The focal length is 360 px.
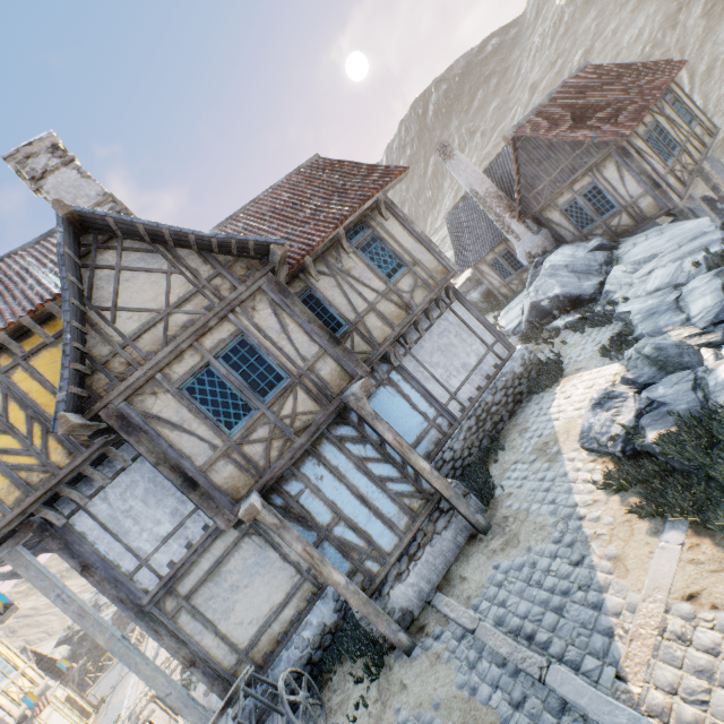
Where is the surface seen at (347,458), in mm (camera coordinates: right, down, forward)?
(-293, 2005, 7504)

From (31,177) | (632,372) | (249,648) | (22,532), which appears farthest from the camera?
(31,177)

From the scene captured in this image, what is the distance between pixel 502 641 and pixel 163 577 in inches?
270

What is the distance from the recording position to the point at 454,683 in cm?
547

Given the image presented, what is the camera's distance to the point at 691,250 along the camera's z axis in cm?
905

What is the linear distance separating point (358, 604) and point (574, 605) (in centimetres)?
349

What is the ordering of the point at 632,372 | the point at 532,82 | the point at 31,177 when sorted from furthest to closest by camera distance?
the point at 532,82, the point at 31,177, the point at 632,372

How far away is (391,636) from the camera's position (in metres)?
6.53

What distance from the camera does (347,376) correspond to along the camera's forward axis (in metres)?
7.66

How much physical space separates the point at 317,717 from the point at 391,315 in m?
8.79

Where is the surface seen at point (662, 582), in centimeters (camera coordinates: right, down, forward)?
(362, 265, 436)

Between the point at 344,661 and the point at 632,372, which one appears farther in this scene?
the point at 344,661

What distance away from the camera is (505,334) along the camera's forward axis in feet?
54.7

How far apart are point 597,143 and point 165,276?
14400mm

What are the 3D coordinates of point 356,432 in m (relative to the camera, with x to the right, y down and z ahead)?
(-0.11, 1.50, 7.67)

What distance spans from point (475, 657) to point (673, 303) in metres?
8.12

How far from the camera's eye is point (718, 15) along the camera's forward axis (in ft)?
108

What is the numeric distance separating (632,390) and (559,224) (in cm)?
1150

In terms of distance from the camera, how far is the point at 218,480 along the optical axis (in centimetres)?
661

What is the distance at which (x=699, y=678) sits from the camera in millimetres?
3516

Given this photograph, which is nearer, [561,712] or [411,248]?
[561,712]

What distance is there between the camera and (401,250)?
10.0m

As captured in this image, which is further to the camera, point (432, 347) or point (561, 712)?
point (432, 347)
